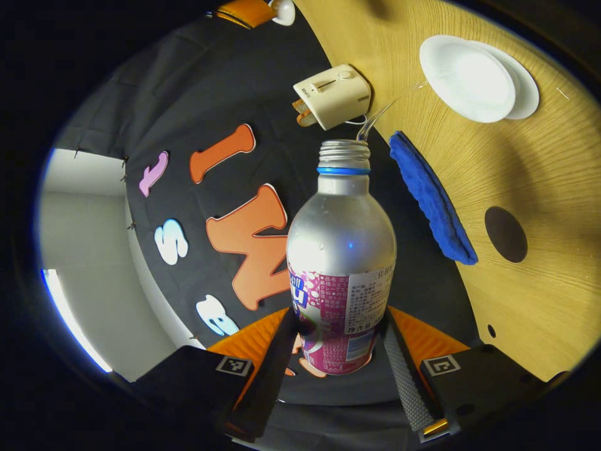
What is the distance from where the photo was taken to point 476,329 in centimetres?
37.8

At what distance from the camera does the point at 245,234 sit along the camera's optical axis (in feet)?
2.086

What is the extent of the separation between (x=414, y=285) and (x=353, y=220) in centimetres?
52.0

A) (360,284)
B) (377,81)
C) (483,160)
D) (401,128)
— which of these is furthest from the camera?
(401,128)

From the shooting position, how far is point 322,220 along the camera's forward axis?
92 mm

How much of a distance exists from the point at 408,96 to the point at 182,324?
1.325 m

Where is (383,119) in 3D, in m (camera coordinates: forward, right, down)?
(0.427, 0.204, -0.321)

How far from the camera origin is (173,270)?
0.795 metres

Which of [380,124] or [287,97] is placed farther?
[287,97]

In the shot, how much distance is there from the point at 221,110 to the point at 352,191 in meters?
0.742

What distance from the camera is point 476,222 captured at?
0.774 ft

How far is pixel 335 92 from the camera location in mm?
348

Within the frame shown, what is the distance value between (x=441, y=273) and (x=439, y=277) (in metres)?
0.013

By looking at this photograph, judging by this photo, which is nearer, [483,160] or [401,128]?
[483,160]

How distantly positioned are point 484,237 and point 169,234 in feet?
3.555

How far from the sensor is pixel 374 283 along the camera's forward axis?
90 millimetres

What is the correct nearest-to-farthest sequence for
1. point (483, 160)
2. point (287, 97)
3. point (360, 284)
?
point (360, 284)
point (483, 160)
point (287, 97)

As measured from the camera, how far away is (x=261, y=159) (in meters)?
0.644

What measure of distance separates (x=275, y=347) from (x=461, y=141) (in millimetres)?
311

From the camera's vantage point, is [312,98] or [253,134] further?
[253,134]

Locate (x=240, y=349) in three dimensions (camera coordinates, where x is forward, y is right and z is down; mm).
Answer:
(84, -36, 73)

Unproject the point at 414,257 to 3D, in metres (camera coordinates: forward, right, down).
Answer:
(0.478, 0.310, 0.102)

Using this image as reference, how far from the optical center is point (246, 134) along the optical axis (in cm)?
62.4
